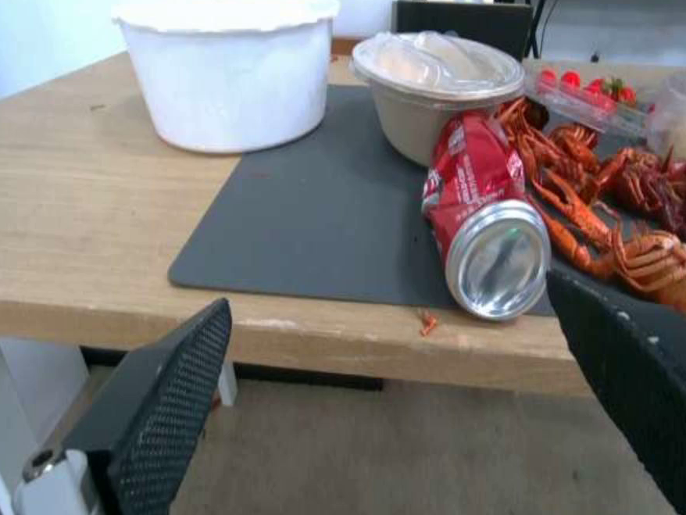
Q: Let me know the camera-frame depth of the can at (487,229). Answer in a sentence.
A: Relative to the camera, the can at (487,229) sits at a depth of 7.3 inches.
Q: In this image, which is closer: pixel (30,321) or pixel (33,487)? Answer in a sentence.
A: Looking at pixel (30,321) and pixel (33,487), what sits nearer the lens is pixel (33,487).
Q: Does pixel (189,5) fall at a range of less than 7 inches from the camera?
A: Nope.
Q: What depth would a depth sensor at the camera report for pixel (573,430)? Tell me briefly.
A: The camera is separated from pixel (573,430) by 41.4 inches.
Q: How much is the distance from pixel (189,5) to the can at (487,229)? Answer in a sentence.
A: A string stretched from pixel (189,5) to the can at (487,229) would measure 17.1 inches.
